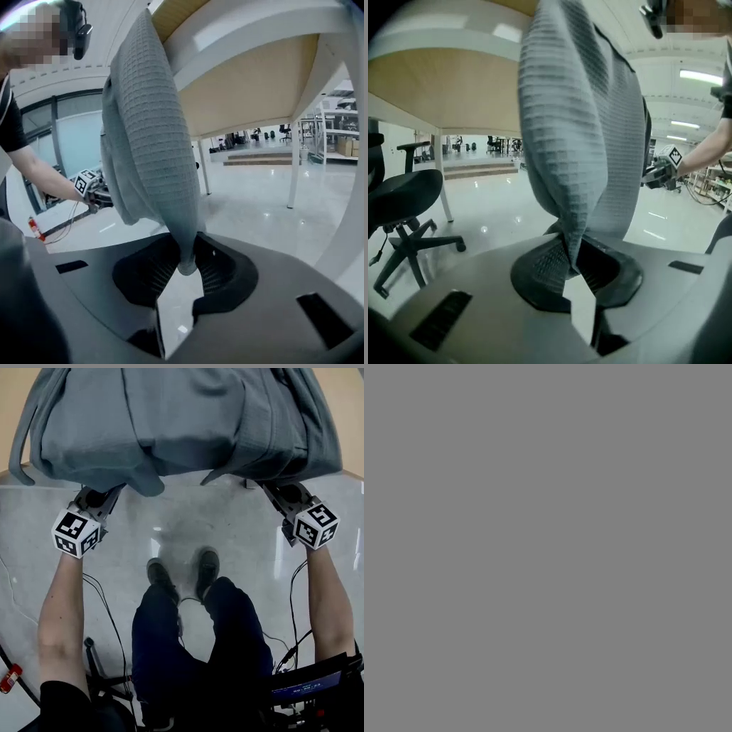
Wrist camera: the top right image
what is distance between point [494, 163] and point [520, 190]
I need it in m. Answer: 1.49m
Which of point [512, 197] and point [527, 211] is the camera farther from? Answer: Point [512, 197]
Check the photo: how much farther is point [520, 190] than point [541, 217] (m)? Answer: 0.61m
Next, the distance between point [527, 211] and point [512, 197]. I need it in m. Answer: 0.38m
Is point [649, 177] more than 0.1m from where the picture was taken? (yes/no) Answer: Yes
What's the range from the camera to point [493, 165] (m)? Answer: 2.52m
